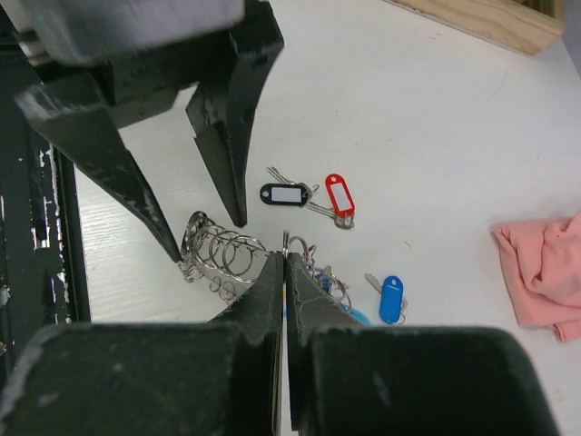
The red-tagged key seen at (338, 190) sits 9.0 inches from the gripper's fingertips.
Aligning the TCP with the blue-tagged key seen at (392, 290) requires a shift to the right.
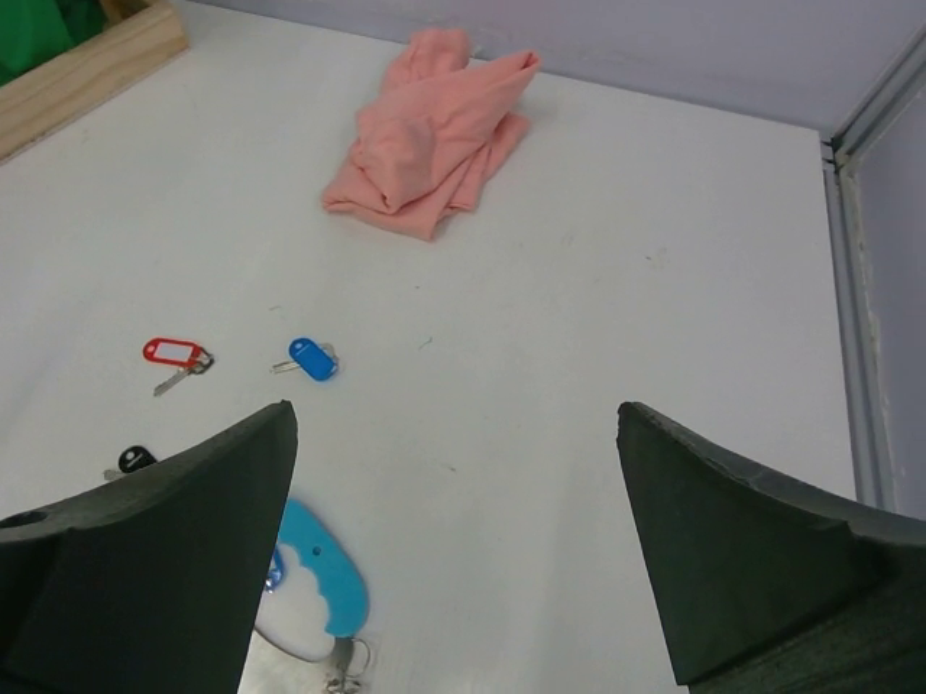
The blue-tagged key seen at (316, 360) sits 13.2 inches from the gripper's fingertips.
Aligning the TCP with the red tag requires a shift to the left.
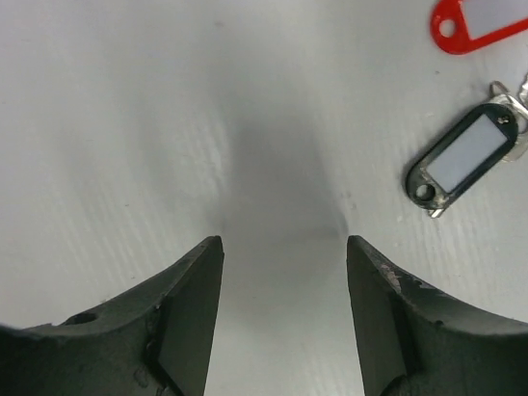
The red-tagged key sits 4.7 inches from the gripper's fingertips.
